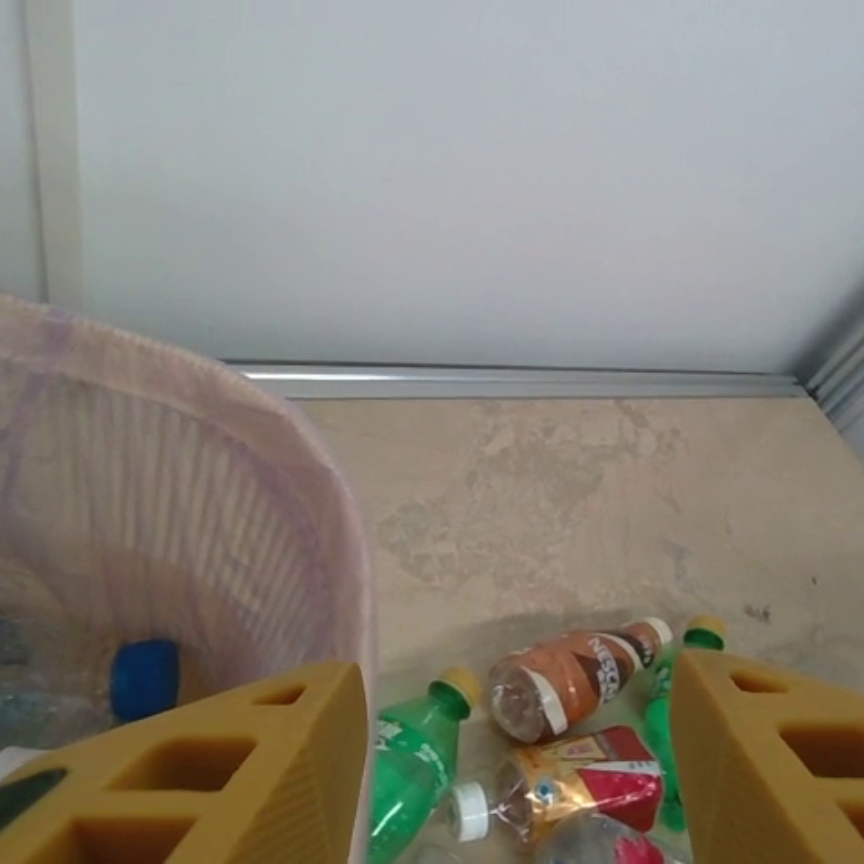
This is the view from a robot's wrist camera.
[request] What's the left-right and up-down distance between where the gripper is pointing and the label located at (603, 773) (m)? Answer in JSON. Positive means right and down.
[reply] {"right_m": 0.057, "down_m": 0.304}
[request] Find: distance between gripper tips and the bin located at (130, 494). (Unit: m) Answer in JSON.
[reply] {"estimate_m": 0.202}
[request] what's the forward distance to the label located at (603, 773) from the fingertips along the gripper's axis
(Unit: m) Answer in JSON.
[reply] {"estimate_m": 0.221}
